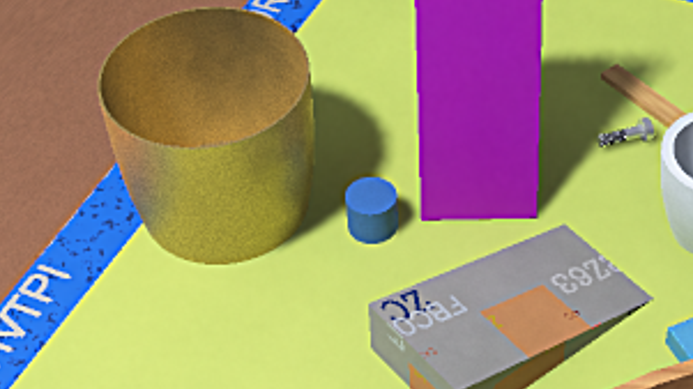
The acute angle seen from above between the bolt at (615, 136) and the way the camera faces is 77 degrees.
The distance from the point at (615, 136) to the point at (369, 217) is 12.9 cm.
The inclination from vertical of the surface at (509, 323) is 75 degrees.
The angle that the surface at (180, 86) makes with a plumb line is 4 degrees.
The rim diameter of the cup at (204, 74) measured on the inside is 8.7 cm.
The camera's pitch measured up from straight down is 43 degrees.
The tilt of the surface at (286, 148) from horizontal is 89 degrees.
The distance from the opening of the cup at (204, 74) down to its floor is 7.6 cm.
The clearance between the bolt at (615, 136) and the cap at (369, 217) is 10.4 cm.
